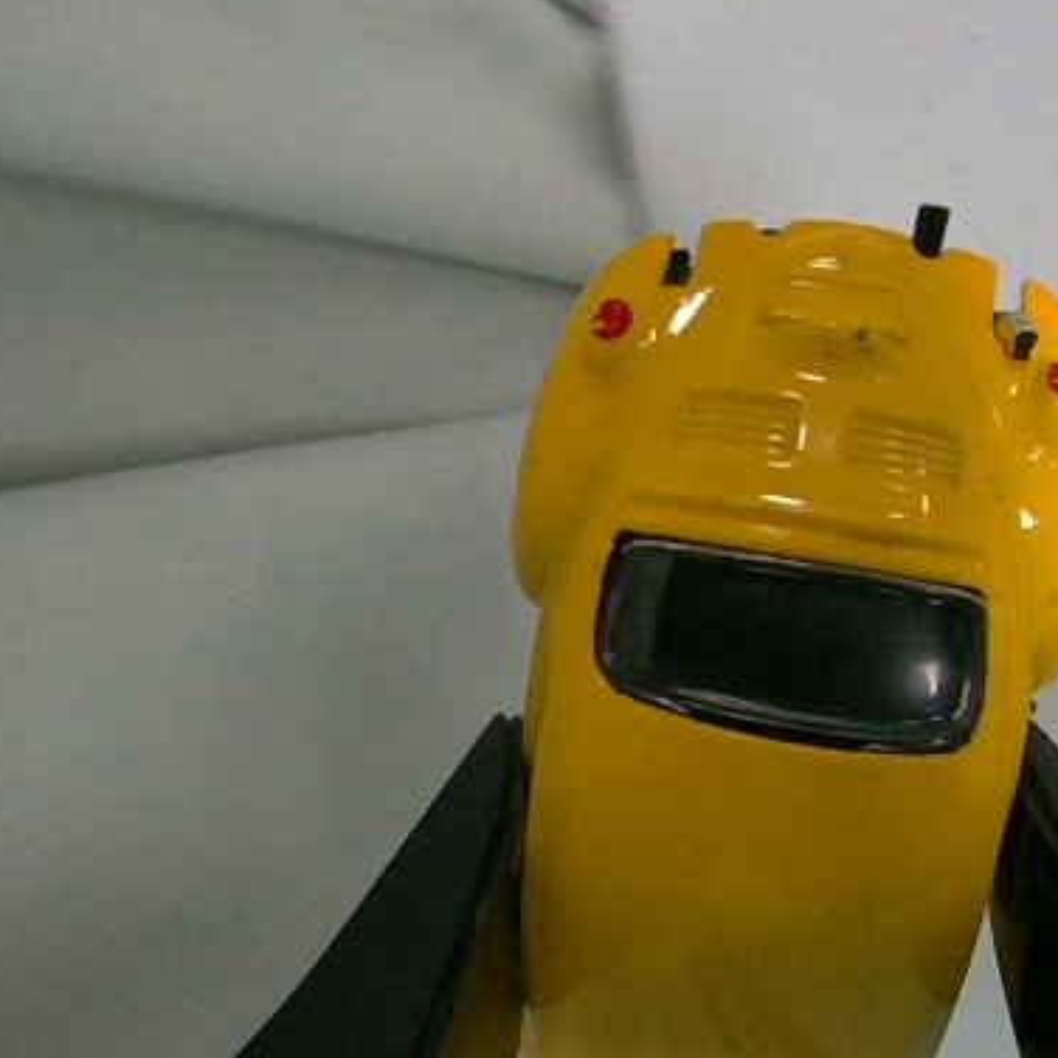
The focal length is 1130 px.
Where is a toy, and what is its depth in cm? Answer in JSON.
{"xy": [811, 502], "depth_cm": 8.2}
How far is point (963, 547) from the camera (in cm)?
8.1
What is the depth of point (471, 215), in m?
0.232
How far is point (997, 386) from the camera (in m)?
0.089
